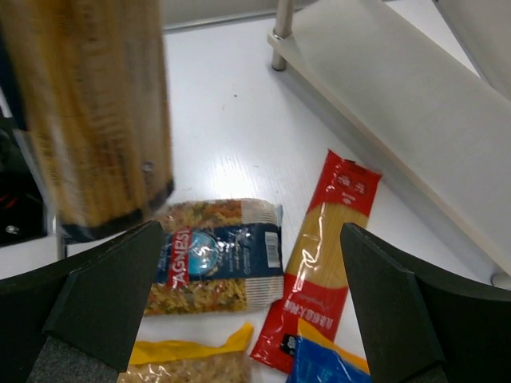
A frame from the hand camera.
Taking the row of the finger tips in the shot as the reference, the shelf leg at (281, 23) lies above it.
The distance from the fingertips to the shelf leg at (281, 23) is 401 millimeters.
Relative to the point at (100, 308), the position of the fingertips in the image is higher.
